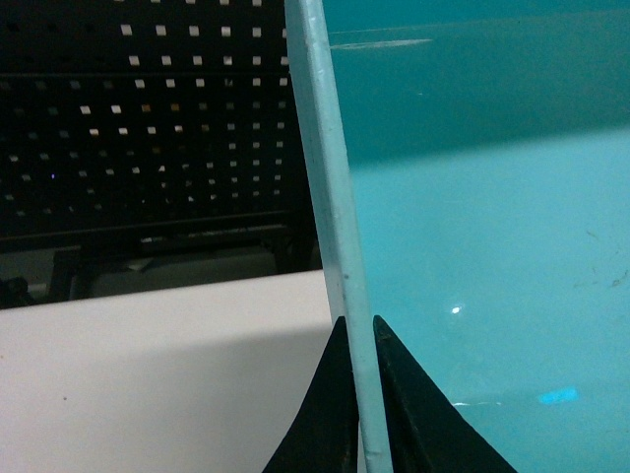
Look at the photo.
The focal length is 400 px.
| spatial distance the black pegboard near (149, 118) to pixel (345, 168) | 55.7 cm |
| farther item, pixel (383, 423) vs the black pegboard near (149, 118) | the black pegboard near (149, 118) |
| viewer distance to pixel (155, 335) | 38.0 cm |
